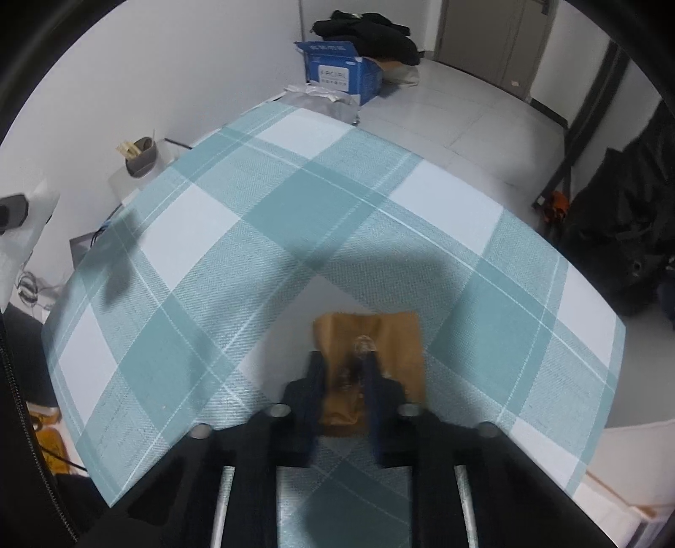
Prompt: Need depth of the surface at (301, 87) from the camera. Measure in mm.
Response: Looks like 871 mm.

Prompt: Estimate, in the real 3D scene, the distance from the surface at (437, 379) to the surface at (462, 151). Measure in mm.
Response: Close to 1042 mm.

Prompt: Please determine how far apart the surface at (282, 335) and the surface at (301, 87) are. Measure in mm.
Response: It comes to 1189 mm.

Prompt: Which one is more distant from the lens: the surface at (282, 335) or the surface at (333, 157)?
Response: It would be the surface at (333, 157).

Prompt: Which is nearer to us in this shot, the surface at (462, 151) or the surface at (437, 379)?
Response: The surface at (437, 379), by the look of it.

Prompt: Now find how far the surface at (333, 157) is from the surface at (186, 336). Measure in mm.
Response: I'd say 172 mm.

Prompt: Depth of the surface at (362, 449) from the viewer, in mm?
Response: Approximately 114 mm.

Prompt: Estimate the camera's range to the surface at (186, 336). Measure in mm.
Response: Looks like 138 mm.

